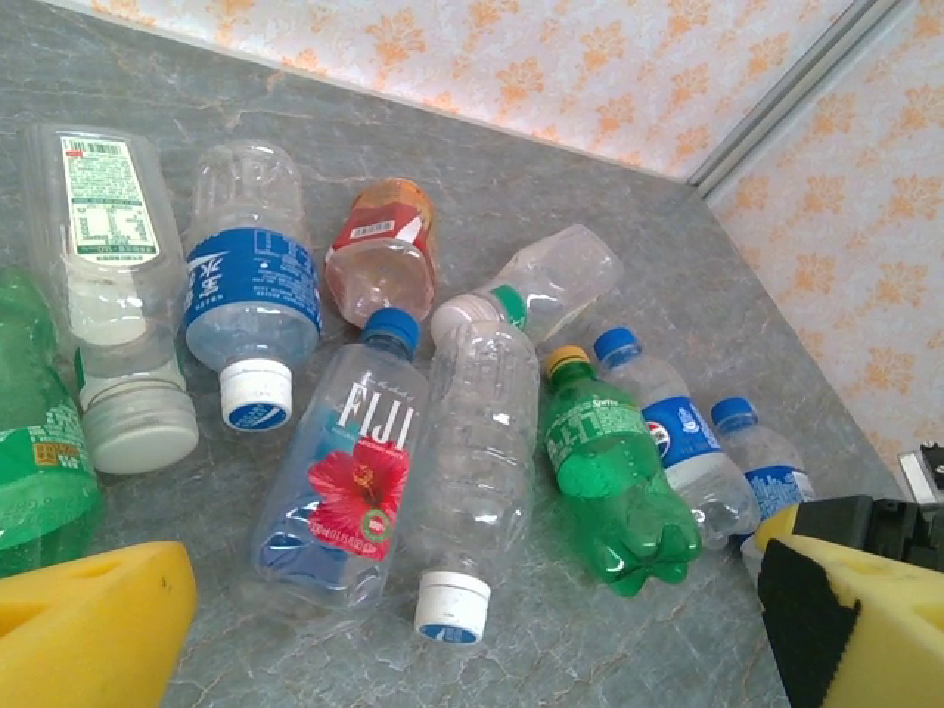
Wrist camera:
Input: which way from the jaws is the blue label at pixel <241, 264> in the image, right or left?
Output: Left
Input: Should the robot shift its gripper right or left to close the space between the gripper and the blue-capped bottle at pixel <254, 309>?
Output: Left
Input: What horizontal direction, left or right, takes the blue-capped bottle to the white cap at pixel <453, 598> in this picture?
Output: Right
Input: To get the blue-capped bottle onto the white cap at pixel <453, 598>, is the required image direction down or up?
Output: Down
